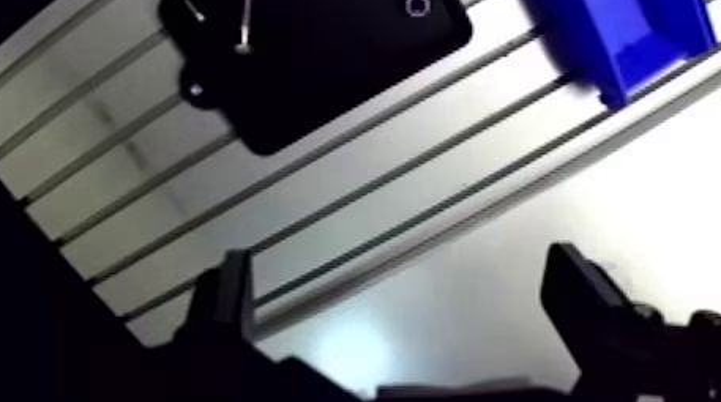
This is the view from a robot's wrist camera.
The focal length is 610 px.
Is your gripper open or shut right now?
The gripper is open, with its two fingers spread apart.
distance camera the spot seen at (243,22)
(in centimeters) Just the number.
43.0
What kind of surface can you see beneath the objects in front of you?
It is a pale, metallic-looking surface with long parallel grooves.
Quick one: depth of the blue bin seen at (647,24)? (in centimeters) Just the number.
47.4
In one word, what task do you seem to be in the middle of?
Assembly
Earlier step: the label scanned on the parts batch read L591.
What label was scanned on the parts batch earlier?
The label on the parts batch was L591.
